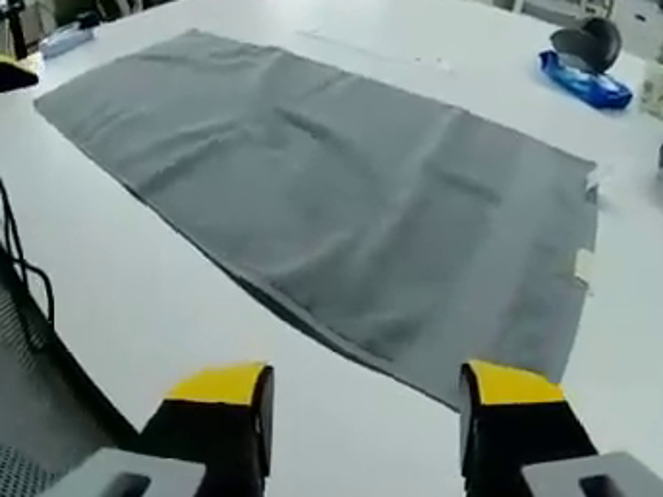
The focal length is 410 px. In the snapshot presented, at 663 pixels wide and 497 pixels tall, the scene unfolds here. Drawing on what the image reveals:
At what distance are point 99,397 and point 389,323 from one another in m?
0.192

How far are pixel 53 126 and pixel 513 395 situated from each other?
54.6 centimetres

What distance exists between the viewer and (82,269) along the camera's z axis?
276mm

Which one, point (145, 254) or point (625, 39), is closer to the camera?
point (145, 254)

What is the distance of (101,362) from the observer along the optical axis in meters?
0.228

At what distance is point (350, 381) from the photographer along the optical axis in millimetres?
232

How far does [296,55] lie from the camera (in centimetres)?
56.3

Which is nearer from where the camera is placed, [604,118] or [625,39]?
[604,118]

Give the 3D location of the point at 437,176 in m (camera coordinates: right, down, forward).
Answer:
(0.099, -0.066, 0.367)

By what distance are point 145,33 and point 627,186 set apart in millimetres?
827

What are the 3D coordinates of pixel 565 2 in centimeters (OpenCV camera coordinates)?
(152.3, -153.9, 196.1)

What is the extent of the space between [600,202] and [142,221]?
0.432m

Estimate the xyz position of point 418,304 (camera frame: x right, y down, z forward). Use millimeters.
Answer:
(58, 39, 270)

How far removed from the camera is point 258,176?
1.171ft

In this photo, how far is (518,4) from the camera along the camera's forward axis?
210.9 centimetres

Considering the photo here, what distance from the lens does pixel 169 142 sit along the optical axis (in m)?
0.392

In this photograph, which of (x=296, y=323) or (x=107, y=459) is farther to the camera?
(x=296, y=323)

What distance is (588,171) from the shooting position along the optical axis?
386 mm

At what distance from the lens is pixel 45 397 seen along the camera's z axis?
0.668 feet

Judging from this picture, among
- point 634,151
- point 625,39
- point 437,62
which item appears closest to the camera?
point 634,151

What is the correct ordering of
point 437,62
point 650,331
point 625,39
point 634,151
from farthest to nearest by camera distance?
point 625,39
point 437,62
point 634,151
point 650,331

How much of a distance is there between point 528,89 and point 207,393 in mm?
607

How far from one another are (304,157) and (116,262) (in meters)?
0.197
